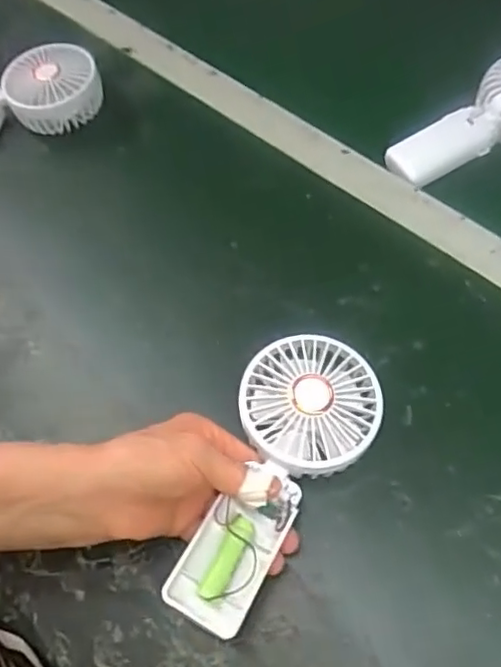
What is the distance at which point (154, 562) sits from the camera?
383mm

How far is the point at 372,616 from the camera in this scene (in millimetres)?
364

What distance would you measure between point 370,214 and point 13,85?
0.363 meters

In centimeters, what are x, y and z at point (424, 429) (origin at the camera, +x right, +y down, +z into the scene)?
(11.6, 6.4, 41.2)

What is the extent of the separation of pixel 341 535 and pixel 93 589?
6.11 inches

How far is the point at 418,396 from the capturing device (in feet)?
1.388

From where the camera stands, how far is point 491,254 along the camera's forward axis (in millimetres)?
468

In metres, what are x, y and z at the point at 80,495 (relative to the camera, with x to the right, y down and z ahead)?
(-0.092, 0.087, 0.336)

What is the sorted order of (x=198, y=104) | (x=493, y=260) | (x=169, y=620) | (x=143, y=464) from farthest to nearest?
(x=198, y=104)
(x=493, y=260)
(x=169, y=620)
(x=143, y=464)

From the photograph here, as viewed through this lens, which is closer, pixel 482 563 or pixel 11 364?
pixel 482 563

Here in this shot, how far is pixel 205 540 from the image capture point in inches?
13.92

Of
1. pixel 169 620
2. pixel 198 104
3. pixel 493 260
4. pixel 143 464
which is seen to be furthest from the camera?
pixel 198 104

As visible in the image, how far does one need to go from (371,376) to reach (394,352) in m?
0.058

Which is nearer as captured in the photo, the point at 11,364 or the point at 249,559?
the point at 249,559

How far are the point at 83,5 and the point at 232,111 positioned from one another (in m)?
0.276

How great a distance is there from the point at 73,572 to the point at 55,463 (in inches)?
3.57

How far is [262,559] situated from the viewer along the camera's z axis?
348 millimetres

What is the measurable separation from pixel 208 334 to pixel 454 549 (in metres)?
0.227

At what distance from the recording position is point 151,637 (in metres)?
0.366

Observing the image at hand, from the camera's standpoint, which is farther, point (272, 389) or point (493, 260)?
point (493, 260)

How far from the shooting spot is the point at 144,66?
2.063ft

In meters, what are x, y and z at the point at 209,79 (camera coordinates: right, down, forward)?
(-0.041, -0.256, 0.600)

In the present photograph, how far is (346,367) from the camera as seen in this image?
39.6cm
